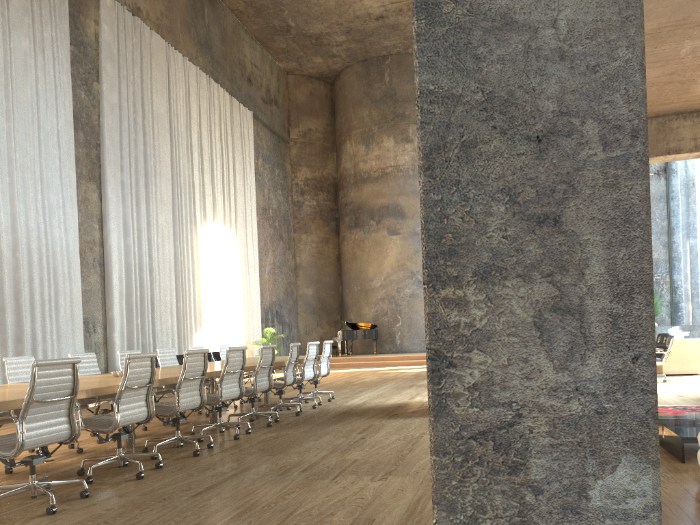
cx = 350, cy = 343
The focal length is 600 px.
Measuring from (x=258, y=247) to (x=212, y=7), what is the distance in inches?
287

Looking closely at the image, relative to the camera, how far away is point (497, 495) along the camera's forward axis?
1.24 meters

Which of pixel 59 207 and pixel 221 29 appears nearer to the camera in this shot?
pixel 59 207

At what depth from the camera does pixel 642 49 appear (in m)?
1.16

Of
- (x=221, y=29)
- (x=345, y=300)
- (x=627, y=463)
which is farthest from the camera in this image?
(x=345, y=300)

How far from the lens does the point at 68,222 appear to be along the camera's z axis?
452 inches

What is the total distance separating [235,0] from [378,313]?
449 inches

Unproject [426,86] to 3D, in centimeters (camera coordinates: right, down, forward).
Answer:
(16, -54, 126)

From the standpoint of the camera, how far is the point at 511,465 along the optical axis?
1236 millimetres

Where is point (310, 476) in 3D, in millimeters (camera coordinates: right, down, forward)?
(-308, 1043, 4708)

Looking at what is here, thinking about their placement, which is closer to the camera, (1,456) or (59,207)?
(1,456)

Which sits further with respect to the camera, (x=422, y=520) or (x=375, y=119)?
(x=375, y=119)

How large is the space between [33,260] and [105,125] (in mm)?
3810

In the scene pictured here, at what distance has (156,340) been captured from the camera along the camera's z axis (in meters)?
14.1

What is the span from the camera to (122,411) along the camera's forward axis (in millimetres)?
4914

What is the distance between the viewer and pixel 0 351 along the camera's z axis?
992cm

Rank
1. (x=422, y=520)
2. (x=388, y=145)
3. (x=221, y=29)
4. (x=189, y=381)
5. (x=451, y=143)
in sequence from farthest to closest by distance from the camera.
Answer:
(x=388, y=145) > (x=221, y=29) > (x=189, y=381) > (x=422, y=520) > (x=451, y=143)

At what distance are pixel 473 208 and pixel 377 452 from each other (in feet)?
14.8

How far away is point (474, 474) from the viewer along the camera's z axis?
126cm

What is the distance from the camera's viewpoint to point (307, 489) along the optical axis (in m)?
4.31

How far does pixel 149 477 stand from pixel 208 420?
134 inches

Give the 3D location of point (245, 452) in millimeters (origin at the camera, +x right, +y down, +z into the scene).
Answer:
(-1010, 1058, 5823)

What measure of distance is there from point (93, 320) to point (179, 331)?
9.81 ft
